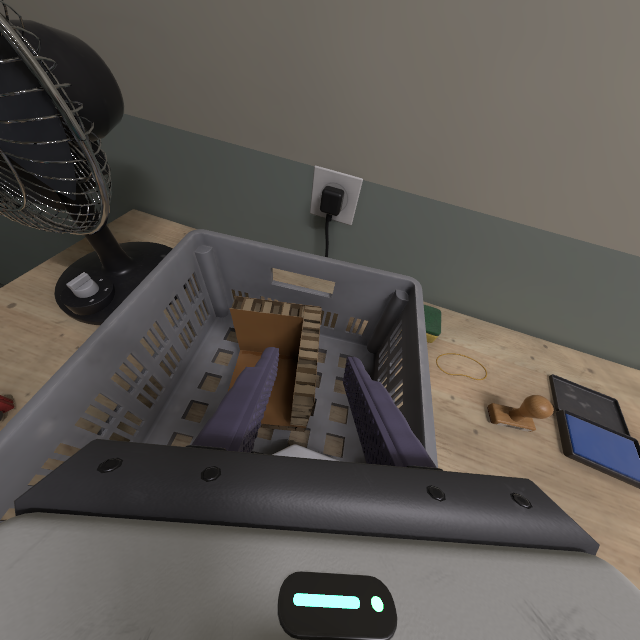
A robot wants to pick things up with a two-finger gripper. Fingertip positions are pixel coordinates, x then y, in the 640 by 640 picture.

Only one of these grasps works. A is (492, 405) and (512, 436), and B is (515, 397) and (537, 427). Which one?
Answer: B

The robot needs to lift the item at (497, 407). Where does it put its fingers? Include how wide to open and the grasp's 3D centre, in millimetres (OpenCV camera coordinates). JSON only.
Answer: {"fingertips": [[524, 394], [537, 429]], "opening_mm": 50, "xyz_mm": [303, 132, 356]}

